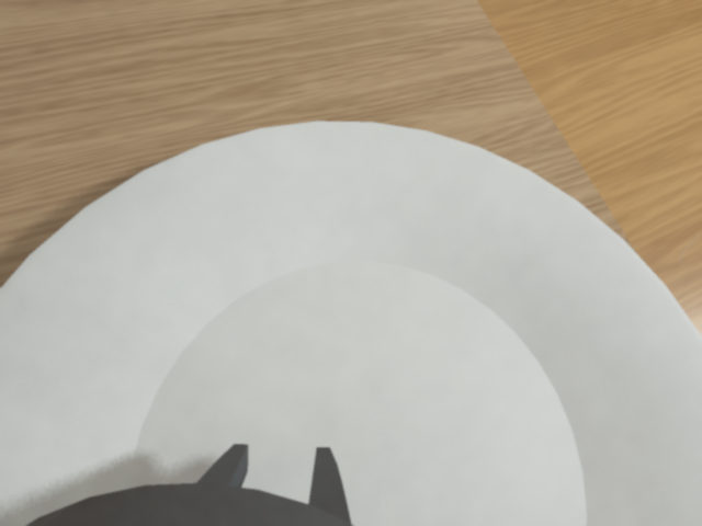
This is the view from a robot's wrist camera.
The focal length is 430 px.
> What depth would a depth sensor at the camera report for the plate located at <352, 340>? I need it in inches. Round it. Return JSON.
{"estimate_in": 6}
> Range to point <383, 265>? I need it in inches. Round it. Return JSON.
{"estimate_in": 7}
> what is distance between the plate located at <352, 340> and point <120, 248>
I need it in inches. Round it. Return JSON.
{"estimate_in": 3}
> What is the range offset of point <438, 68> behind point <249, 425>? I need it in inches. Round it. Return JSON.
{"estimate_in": 3}
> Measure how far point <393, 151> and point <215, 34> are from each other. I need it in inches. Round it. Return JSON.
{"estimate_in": 4}
